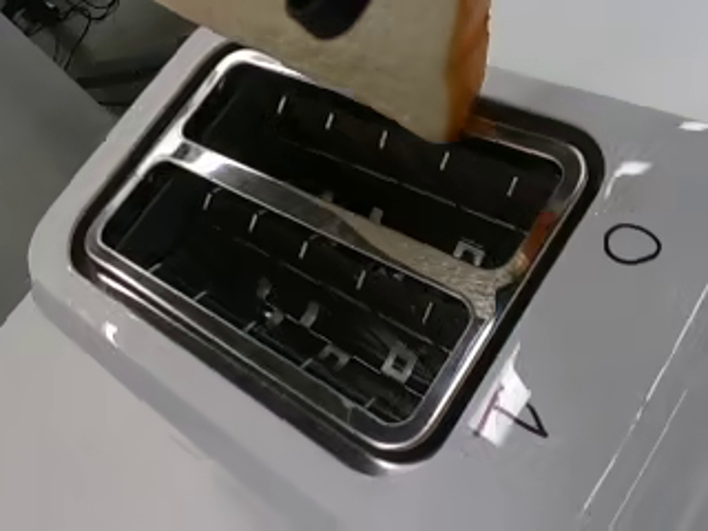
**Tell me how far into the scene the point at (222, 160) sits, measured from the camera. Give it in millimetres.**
236

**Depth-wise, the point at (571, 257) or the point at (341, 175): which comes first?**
point at (571, 257)

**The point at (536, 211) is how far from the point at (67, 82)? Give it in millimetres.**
1426

